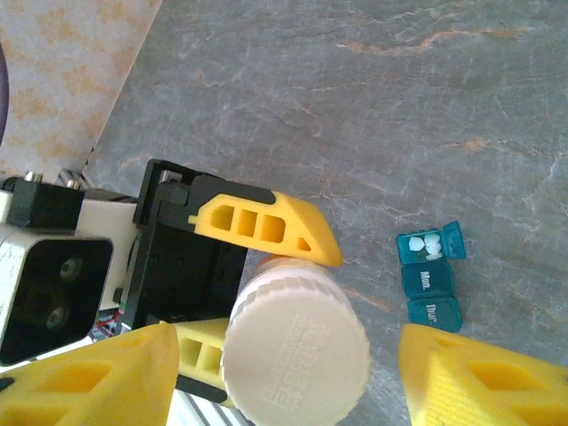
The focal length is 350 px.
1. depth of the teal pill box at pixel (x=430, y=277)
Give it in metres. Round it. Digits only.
0.29
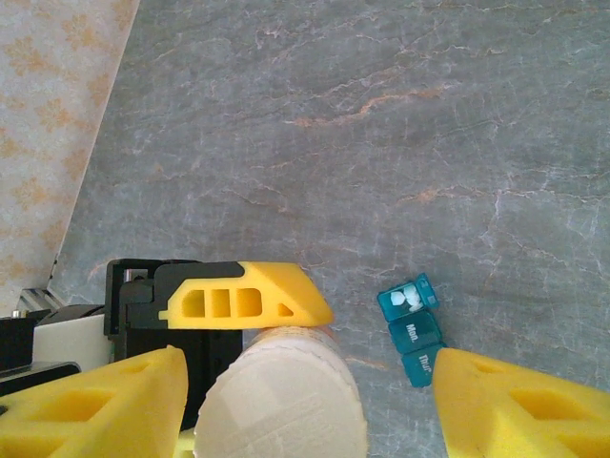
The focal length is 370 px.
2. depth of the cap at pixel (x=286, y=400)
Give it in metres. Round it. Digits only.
0.09
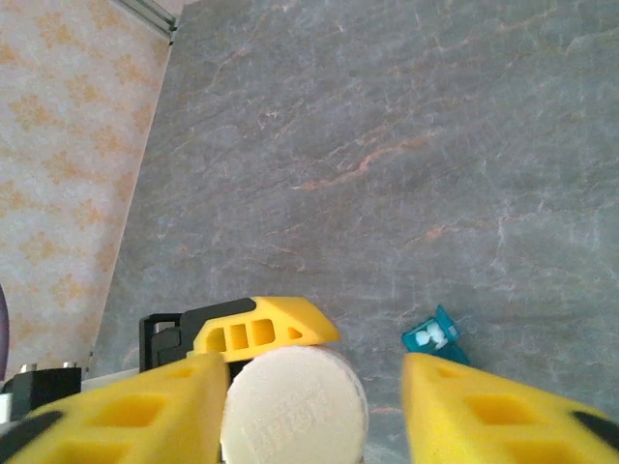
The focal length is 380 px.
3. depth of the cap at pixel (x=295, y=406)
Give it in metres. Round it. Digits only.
0.11
